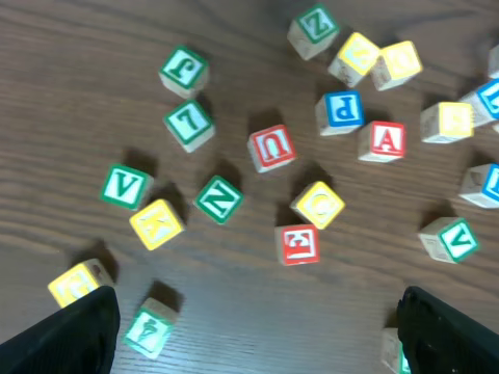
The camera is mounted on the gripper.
- Give the lateral move that would center the gripper on the yellow cube located at (155, 222).
- 7.8 cm to the left
- distance gripper fingertips→the pale yellow-faced cube located at (353, 61)?
- 25.7 cm
- remaining gripper advance to the yellow cube located at (155, 222)?
- 15.3 cm
